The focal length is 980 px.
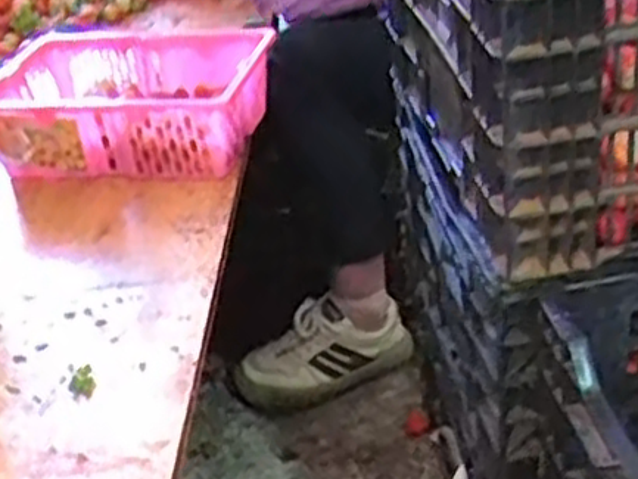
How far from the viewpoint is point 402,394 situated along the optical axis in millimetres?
1224

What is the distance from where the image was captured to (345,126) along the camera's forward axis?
1.221m

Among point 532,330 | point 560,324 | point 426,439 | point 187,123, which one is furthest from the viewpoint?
point 426,439

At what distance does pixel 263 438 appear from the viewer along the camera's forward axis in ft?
3.845

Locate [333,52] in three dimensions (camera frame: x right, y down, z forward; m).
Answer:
(0.018, -0.226, 1.181)

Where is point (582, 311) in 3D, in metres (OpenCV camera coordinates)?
(0.178, 0.049, 0.657)

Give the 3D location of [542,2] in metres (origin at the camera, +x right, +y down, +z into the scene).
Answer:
(0.125, -0.133, 0.546)

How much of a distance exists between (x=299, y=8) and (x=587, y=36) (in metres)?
0.662

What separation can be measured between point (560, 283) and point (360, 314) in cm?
60.4

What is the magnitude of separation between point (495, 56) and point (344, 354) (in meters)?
0.716

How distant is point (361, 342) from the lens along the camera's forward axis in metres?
1.243

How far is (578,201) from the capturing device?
62.8cm

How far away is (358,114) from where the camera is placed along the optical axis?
120.7 centimetres

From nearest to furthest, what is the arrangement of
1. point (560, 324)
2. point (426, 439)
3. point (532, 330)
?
1. point (560, 324)
2. point (532, 330)
3. point (426, 439)

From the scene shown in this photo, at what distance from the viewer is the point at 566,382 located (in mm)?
626

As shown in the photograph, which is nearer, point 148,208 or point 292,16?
point 148,208

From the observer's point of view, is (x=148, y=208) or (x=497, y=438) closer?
(x=497, y=438)

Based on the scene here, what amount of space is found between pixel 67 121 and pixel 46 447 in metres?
0.398

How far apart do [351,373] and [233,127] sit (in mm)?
413

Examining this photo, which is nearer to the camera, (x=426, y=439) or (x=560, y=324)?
(x=560, y=324)

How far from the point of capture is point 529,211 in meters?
0.635

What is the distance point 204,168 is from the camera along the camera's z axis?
0.966m

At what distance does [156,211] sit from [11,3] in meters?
0.586
